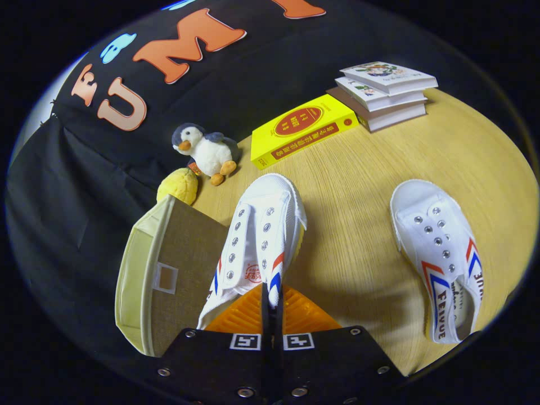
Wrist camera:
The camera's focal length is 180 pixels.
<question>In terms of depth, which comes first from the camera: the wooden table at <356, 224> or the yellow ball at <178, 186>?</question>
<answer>the wooden table</answer>
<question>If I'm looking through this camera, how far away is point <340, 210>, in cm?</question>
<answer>25.5 centimetres</answer>
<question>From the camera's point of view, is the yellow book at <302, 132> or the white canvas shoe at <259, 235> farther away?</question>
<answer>the yellow book</answer>
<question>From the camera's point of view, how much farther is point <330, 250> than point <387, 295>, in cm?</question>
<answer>8.1 centimetres</answer>
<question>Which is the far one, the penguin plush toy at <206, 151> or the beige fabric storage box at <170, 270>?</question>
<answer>the penguin plush toy</answer>
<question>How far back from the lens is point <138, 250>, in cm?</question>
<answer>30.0 centimetres</answer>
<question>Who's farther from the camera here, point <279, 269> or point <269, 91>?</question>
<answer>point <269, 91></answer>
